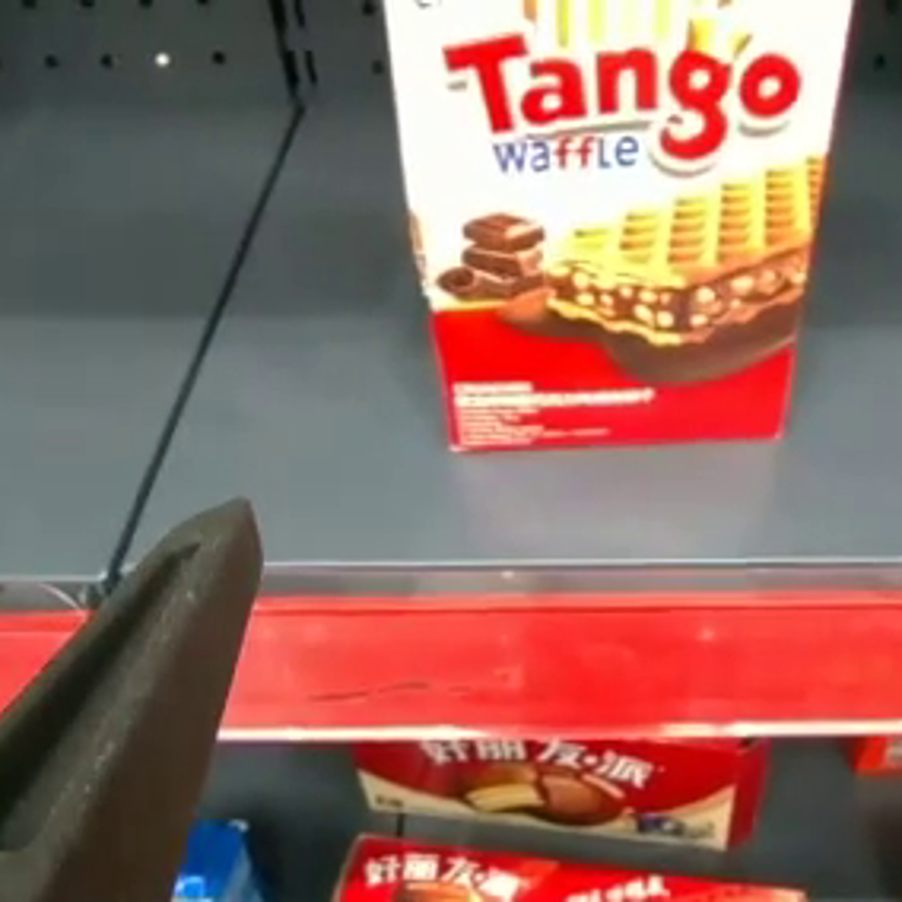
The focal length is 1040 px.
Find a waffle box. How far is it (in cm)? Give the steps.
Pixel: (611, 122)
Edges: (411, 225), (814, 225)
Span in the image = 814 - 411 = 403 px
Actual span ≈ 9.4 cm
Distance = focal length · actual span / span in the image = 1040 · 9.4 / 403 = 24.3 cm
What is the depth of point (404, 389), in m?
0.311
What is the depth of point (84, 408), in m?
0.309
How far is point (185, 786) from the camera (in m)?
0.098
